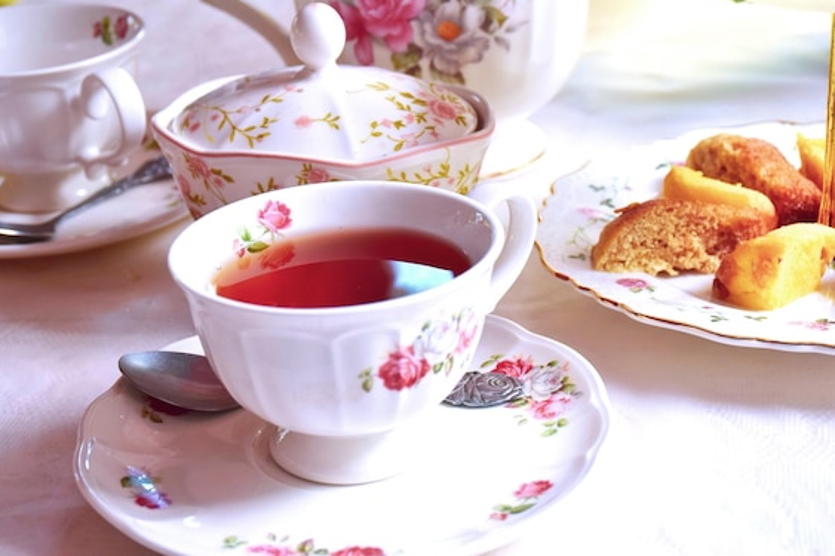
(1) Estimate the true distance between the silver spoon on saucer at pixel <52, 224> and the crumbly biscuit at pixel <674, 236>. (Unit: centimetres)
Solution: 23.5 centimeters
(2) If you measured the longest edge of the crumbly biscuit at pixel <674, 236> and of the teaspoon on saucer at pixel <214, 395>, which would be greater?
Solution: The teaspoon on saucer
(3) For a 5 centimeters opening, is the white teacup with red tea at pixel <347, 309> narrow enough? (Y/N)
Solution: N
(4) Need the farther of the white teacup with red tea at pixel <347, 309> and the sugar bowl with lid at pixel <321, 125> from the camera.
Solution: The sugar bowl with lid
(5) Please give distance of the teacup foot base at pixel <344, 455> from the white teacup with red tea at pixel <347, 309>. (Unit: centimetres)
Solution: 5.1 centimeters
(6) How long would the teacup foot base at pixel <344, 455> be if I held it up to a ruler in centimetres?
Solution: 4.1 centimeters
